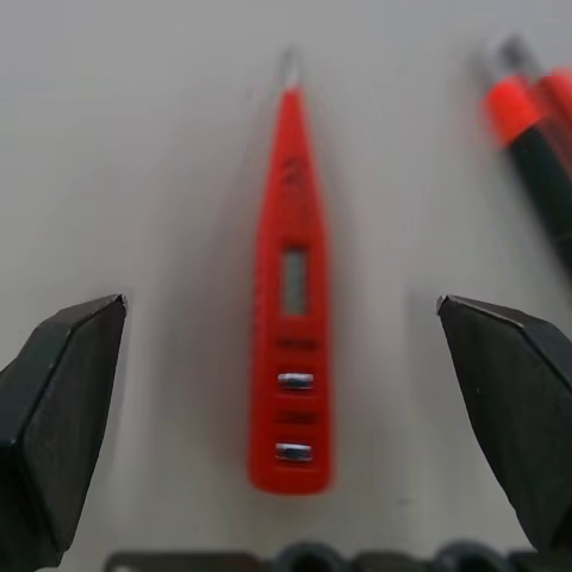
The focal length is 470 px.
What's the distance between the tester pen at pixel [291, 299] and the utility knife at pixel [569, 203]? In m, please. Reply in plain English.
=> Just about 0.08 m.
